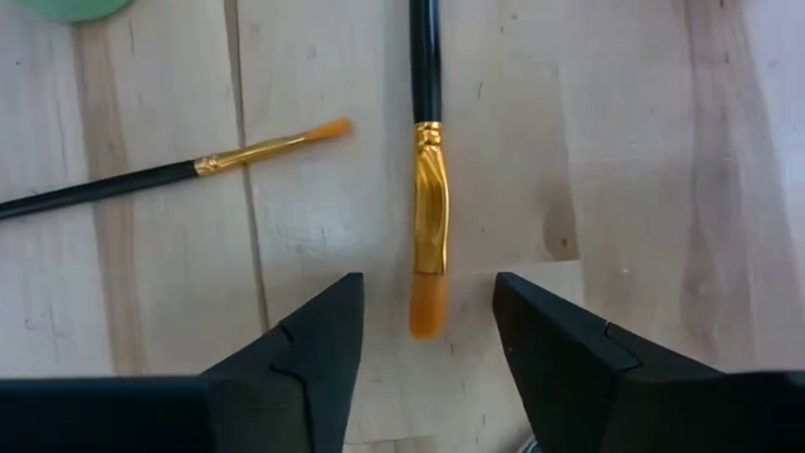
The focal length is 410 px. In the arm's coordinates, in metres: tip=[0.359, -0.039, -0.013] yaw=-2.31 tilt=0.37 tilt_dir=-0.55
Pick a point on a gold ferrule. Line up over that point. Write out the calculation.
Gold ferrule: at (432, 195)
Where the gripper would land: (440, 292)
Error right in the picture ≈ -0.002 m
Error up in the picture ≈ 0.026 m
Picture right, in the arm's axes = (cos(yaw), sin(yaw)) = (cos(-2.31), sin(-2.31)) = (-0.674, -0.739)
Picture up, in the arm's axes = (-sin(yaw), cos(yaw)) = (0.739, -0.674)
Move = error right × picture right + error up × picture up = -0.002 × (-0.674, -0.739) + 0.026 × (0.739, -0.674) = (0.021, -0.016) m
Goal = tip + move = (0.359, -0.039) + (0.021, -0.016) = (0.380, -0.055) m
Distance to move = √(0.021² + (-0.016)²) = 0.026 m
Lined up already (within 0.02 m)? 0.026 ≥ 0.02, so no
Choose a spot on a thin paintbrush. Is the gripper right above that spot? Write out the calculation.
Thin paintbrush: at (208, 165)
Where the gripper would land: (440, 292)
Error right in the picture ≈ -0.060 m
Error up in the picture ≈ 0.033 m
Picture right, in the arm's axes = (cos(yaw), sin(yaw)) = (cos(-2.31), sin(-2.31)) = (-0.674, -0.739)
Picture up, in the arm's axes = (-sin(yaw), cos(yaw)) = (0.739, -0.674)
Move = error right × picture right + error up × picture up = -0.060 × (-0.674, -0.739) + 0.033 × (0.739, -0.674) = (0.065, 0.022) m
Goal = tip + move = (0.359, -0.039) + (0.065, 0.022) = (0.424, -0.017) m
Distance to move = √(0.065² + 0.022²) = 0.069 m
Lined up (within 0.02 m)? 0.069 ≥ 0.02, so no
